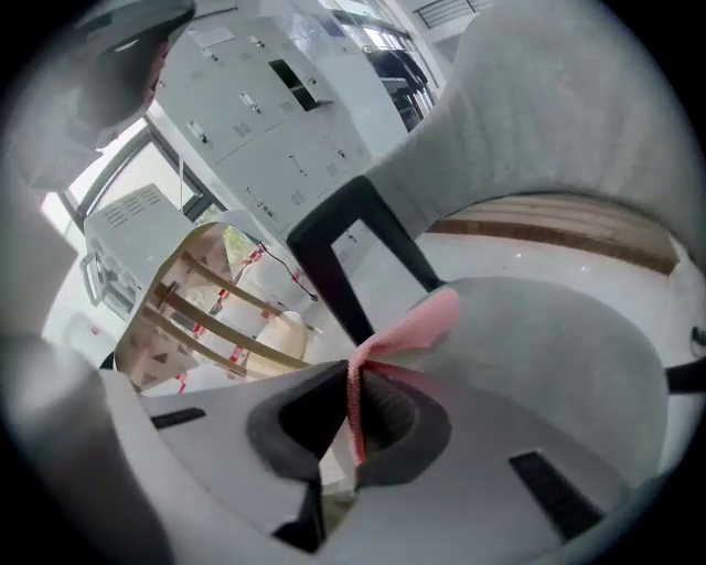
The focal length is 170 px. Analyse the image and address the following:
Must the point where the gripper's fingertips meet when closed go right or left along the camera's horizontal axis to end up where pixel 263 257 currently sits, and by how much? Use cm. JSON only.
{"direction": "left", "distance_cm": 58.2}

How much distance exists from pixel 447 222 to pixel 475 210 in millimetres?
176

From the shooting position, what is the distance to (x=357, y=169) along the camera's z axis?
0.974 metres

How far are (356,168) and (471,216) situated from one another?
0.756 meters

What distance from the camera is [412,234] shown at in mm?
211

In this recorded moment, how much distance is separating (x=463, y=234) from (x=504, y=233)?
22.2cm

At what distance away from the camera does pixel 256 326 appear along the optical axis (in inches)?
39.54

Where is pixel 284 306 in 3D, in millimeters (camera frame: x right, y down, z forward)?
(-510, 193, 1154)

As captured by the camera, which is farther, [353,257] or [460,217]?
[353,257]

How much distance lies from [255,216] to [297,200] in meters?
0.232

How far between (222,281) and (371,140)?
1206 millimetres

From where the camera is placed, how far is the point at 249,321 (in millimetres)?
993

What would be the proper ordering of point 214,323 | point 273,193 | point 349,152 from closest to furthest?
1. point 214,323
2. point 273,193
3. point 349,152

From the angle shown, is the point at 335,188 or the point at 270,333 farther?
the point at 335,188

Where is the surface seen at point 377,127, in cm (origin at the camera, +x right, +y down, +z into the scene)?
(16.7, -106.5, 91.5)

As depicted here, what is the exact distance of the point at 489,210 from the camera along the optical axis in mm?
705

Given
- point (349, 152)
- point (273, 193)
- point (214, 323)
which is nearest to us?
point (214, 323)

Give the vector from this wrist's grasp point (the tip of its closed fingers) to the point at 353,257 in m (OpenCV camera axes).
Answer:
(0.005, -0.205, 1.019)

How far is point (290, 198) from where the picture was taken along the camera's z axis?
769 mm

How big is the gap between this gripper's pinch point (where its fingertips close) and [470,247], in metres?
0.934

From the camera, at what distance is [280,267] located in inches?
40.20

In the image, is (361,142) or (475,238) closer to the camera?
(475,238)

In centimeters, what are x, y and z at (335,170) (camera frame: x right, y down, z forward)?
(-10.7, -65.2, 88.4)

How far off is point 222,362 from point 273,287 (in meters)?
0.603

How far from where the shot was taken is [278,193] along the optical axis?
28.53 inches

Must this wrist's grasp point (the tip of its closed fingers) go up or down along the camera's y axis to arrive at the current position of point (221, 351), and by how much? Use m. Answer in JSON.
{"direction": "down", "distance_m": 0.437}

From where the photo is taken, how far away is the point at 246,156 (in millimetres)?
579
